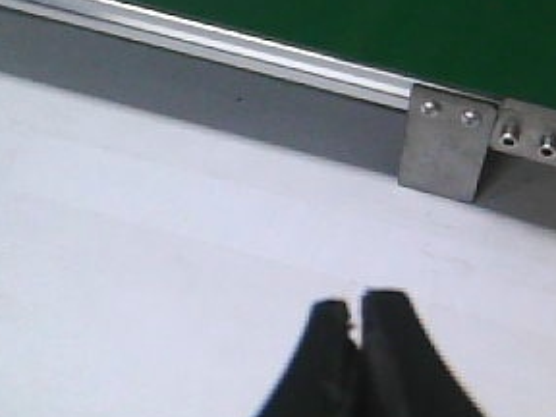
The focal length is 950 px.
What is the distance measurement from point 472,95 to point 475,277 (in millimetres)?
80

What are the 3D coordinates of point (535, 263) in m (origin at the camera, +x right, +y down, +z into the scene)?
(0.105, 0.023, 0.386)

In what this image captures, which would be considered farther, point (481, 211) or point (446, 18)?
point (481, 211)

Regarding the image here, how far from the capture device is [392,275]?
15.15 inches

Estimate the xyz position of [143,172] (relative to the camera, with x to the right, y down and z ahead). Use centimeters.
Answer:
(-5.7, -1.6, 41.3)

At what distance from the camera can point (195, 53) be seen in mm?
372

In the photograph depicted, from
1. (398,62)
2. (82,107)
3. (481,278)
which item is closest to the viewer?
(398,62)

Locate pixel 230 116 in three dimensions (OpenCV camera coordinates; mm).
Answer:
(-21, -41, 427)

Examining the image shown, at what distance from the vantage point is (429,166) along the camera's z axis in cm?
38.7

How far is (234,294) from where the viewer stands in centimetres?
38.2

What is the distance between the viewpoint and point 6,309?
1.253 feet

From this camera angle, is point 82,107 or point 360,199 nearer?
point 360,199

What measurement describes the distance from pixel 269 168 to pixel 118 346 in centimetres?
9.7

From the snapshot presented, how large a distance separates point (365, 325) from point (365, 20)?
27.1 centimetres

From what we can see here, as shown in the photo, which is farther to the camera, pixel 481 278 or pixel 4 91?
pixel 4 91

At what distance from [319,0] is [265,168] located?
81 millimetres

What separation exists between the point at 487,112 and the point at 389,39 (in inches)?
1.85

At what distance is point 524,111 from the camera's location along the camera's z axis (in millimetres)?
339

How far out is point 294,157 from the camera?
415 mm

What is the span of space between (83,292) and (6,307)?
29mm

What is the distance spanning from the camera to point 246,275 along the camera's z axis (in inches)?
15.22

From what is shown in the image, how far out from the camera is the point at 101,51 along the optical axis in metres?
0.448

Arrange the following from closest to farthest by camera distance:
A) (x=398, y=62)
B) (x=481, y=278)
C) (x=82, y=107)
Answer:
(x=398, y=62) < (x=481, y=278) < (x=82, y=107)
